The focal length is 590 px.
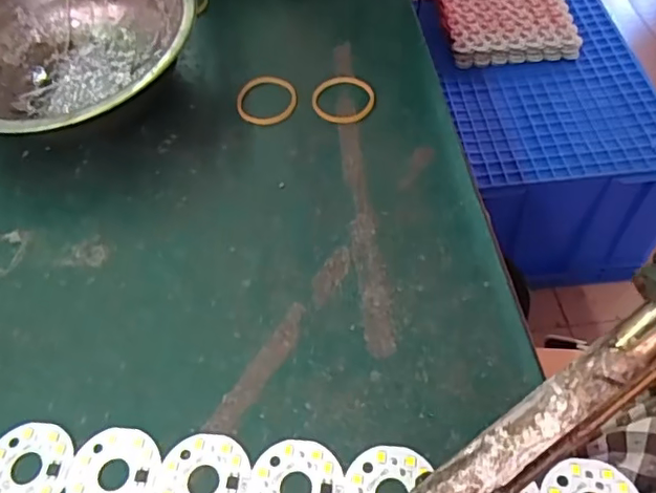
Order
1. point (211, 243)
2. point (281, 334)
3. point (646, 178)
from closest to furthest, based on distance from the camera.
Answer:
point (281, 334) → point (211, 243) → point (646, 178)

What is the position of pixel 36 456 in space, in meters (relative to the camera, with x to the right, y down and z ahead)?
(-0.100, 0.072, 0.201)

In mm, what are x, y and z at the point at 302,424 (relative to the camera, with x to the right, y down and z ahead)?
(-9, 62, 203)

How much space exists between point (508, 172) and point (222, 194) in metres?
0.707

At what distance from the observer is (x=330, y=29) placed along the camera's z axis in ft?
1.091

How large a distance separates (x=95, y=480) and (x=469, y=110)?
0.898 meters

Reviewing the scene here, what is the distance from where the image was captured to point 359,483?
190 millimetres

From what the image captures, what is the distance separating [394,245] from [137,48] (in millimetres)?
190

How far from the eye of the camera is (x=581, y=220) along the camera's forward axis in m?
0.943

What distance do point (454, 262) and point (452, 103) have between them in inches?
31.93

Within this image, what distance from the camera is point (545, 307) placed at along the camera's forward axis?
1083 mm

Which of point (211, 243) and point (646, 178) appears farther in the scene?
point (646, 178)

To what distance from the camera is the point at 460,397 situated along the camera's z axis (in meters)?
0.205

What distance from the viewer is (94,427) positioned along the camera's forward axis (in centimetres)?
20.6

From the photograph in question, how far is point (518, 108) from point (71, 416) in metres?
0.916

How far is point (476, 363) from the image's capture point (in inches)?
8.35

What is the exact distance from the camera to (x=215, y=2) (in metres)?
0.359

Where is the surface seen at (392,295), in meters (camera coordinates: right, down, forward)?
(0.025, 0.019, 0.231)

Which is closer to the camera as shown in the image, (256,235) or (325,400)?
(325,400)

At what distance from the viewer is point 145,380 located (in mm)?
216

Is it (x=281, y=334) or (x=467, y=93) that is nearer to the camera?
(x=281, y=334)

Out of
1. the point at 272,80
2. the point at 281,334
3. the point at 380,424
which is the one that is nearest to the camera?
the point at 380,424
